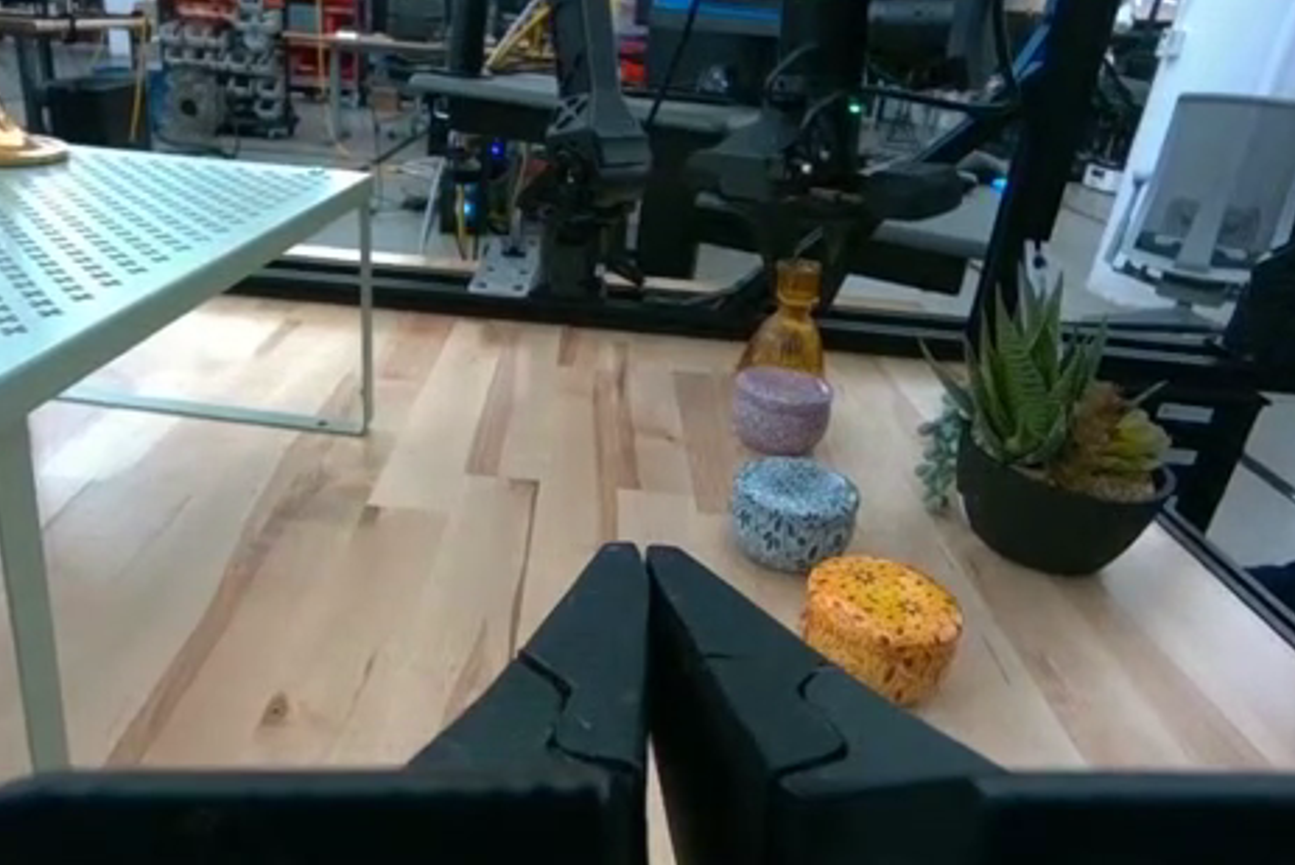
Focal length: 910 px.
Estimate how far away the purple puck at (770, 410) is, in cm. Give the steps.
Actual size ≈ 5.9 cm
Edges: (733, 407), (828, 417)
Size in pixels = √((828 - 733)² + (417 - 407)²) = 96 px
Depth = focal length · actual size / size in pixels = 910 · 5.9 / 96 = 55.9 cm
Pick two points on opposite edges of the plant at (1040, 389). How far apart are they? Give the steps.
Actual size ≈ 10.4 cm
Edges: (1036, 283), (1044, 476)
Size in pixels = √((1044 - 1036)² + (476 - 283)²) = 193 px
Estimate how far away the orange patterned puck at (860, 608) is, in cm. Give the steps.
Actual size ≈ 6.3 cm
Edges: (809, 576), (949, 663)
Size in pixels = √((949 - 809)² + (663 - 576)²) = 165 px
Depth = focal length · actual size / size in pixels = 910 · 6.3 / 165 = 34.7 cm
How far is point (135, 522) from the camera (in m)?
0.46
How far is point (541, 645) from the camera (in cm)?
7.8
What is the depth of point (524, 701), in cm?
6.7
